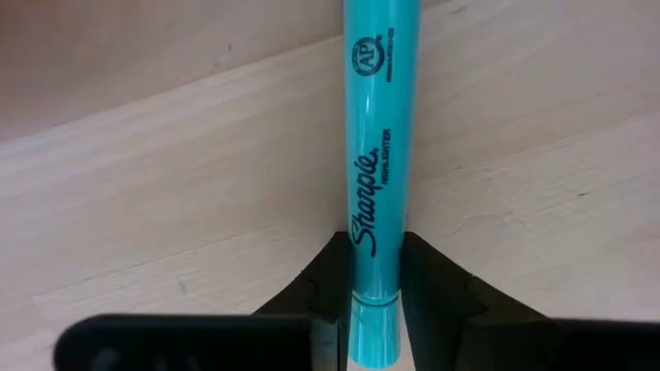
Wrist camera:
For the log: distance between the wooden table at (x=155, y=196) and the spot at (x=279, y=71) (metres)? About 0.050 metres apart.
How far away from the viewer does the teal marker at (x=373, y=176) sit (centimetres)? 8.4 centimetres.
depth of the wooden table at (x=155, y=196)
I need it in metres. The wooden table at (x=155, y=196) sits about 0.094 metres away.
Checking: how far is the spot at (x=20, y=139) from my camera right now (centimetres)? Close to 8.6 centimetres.
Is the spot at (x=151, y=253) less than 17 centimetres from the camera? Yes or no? yes
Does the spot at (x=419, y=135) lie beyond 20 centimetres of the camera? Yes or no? no
